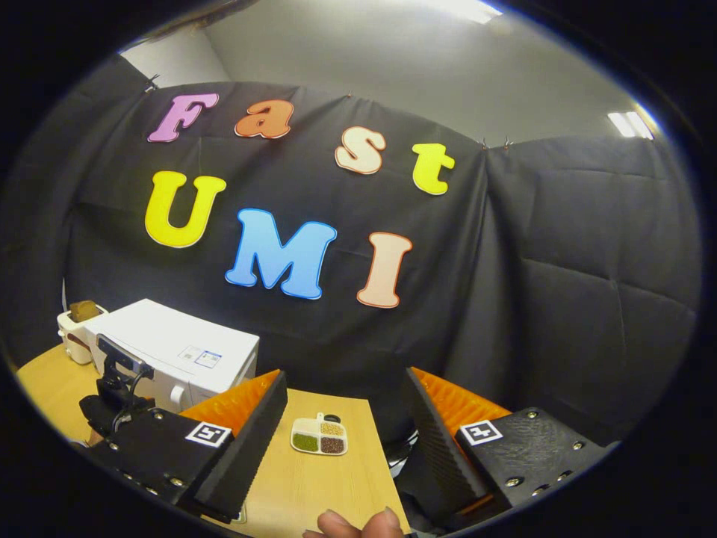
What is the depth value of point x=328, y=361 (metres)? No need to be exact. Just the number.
0.85
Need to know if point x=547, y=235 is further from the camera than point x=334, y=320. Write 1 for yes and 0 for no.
0
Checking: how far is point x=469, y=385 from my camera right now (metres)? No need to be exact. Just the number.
0.75
